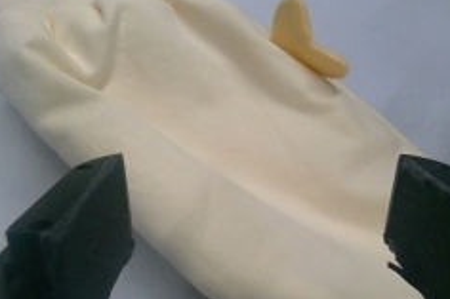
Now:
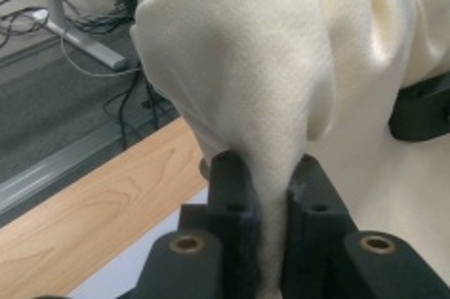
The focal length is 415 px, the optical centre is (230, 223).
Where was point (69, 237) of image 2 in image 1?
out of view
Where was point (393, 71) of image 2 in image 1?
moved
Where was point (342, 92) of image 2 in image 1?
out of view
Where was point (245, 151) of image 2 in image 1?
moved
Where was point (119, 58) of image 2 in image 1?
out of view
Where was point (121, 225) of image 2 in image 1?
out of view
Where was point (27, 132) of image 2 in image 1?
out of view
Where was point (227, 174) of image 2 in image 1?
on the gripper
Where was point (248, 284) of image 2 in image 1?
on the gripper
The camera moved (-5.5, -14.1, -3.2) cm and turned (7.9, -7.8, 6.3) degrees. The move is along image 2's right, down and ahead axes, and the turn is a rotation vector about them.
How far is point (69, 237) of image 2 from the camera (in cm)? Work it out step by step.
Match in image 1: out of view, so can't triangulate
Depth ≈ 34.2 cm
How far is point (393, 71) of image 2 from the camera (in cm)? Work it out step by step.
Match in image 1: it moved, so can't triangulate
Depth ≈ 12.9 cm
